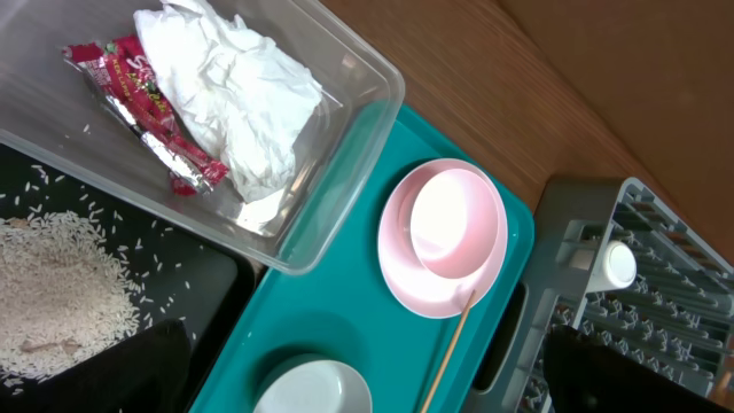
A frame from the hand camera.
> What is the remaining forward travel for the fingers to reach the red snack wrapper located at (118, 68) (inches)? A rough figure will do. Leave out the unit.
9
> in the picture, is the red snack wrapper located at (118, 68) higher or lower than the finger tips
higher
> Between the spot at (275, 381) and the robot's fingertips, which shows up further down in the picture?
the spot at (275, 381)
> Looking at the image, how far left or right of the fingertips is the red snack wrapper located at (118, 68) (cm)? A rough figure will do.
left by 18
